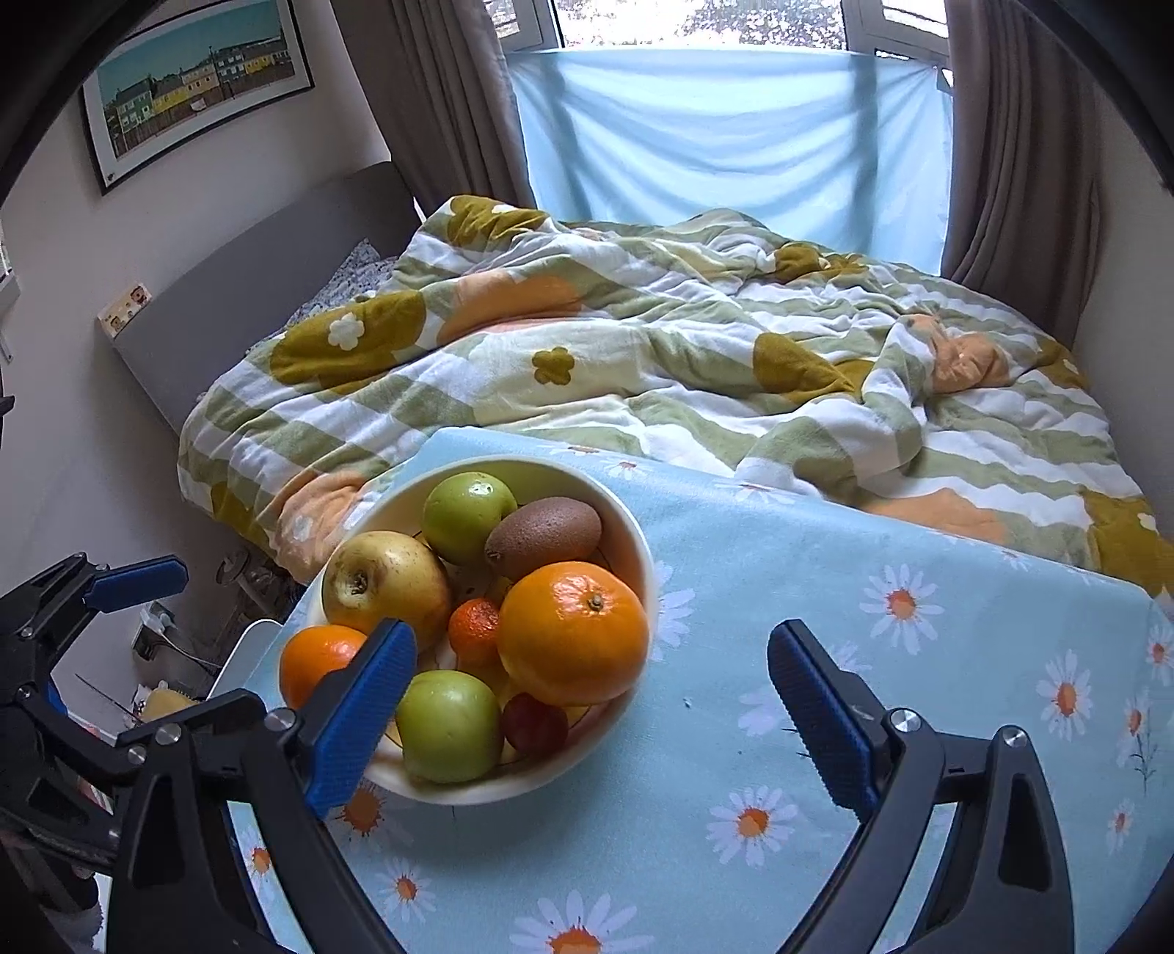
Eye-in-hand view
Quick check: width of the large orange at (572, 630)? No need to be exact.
The real width of the large orange at (572, 630) is roughly 2 inches.

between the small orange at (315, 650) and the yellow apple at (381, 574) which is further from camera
Measured from the camera, the farther of the small orange at (315, 650) and the yellow apple at (381, 574) is the yellow apple.

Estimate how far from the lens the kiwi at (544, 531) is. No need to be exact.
The estimated depth of the kiwi at (544, 531) from the camera is 8 inches.

